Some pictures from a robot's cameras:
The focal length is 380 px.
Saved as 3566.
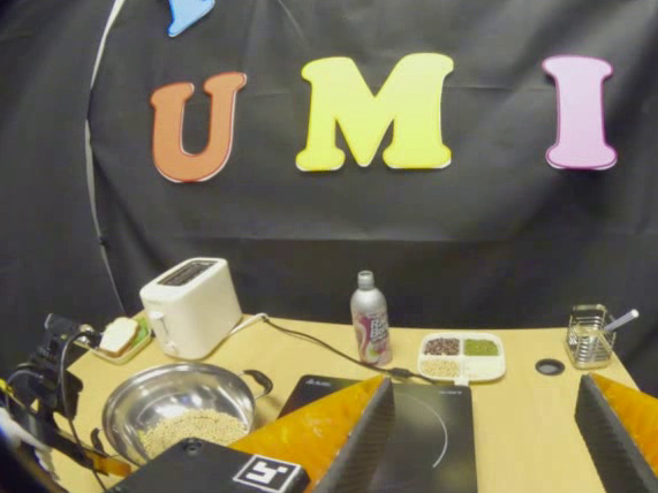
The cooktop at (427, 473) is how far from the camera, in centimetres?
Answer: 35 centimeters.
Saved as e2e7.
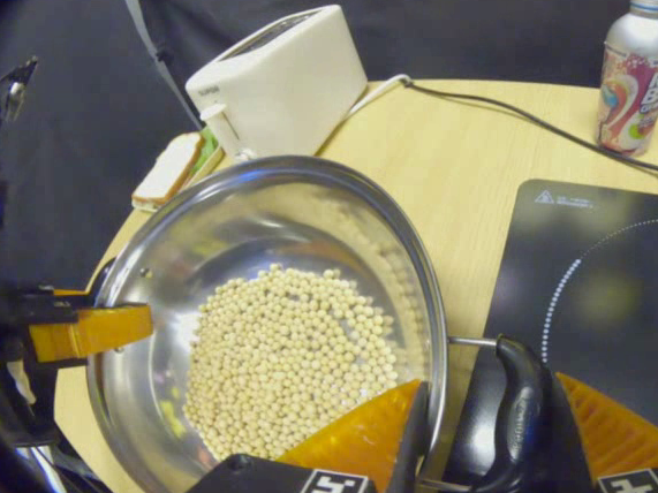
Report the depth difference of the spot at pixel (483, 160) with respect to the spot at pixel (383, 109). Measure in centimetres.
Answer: -14 centimeters.
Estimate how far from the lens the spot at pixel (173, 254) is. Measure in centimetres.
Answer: 28 centimeters.
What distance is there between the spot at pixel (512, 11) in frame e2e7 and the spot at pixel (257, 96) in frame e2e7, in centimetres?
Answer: 36 centimeters.
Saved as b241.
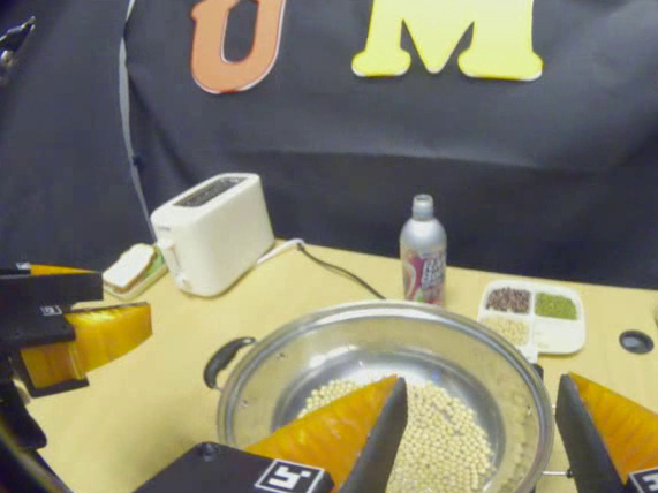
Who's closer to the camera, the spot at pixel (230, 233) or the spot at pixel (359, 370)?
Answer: The spot at pixel (359, 370).
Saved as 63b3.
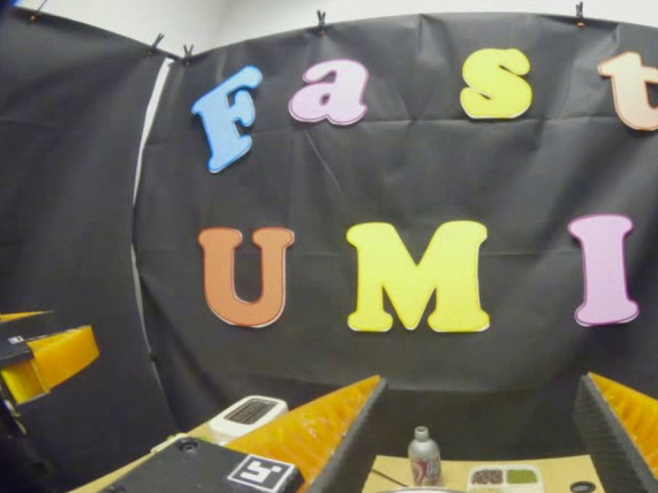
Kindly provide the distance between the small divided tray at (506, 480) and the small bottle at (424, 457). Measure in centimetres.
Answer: 21 centimeters.
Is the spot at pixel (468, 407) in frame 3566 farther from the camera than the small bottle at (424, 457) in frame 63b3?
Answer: No.
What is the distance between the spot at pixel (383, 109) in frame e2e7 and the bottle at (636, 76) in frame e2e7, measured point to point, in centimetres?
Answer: 35 centimeters.
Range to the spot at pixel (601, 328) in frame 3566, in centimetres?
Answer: 51 centimeters.
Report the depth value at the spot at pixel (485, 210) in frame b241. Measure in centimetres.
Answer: 64 centimeters.
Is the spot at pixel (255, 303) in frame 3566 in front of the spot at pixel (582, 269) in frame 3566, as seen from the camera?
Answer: No.
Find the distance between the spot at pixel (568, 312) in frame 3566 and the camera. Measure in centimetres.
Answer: 74 centimeters.
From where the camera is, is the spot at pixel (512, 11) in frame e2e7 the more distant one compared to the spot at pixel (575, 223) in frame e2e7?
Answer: Yes.
